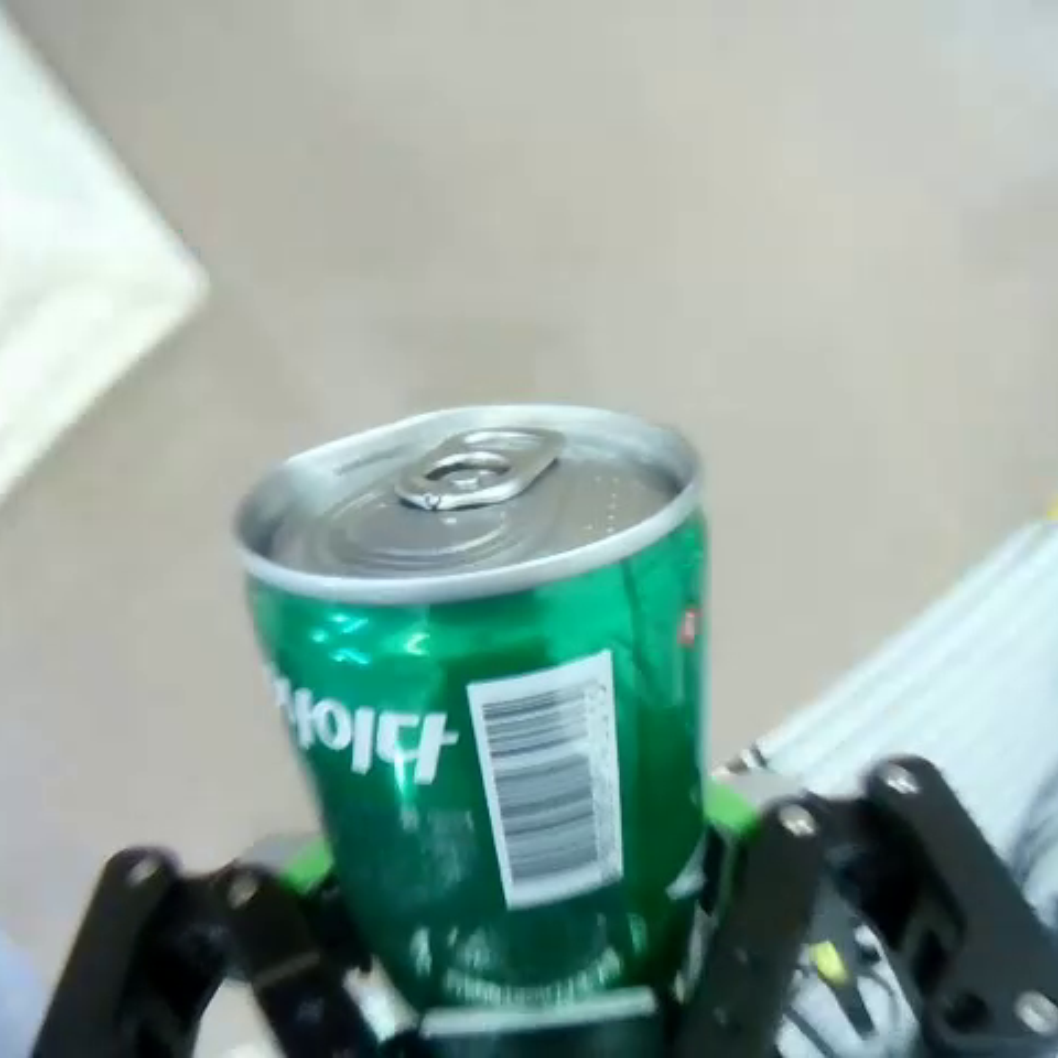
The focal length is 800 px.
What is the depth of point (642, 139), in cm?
33.3
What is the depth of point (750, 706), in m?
0.394
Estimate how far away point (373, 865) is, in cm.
9.8
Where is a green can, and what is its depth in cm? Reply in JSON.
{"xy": [488, 750], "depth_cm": 8.8}
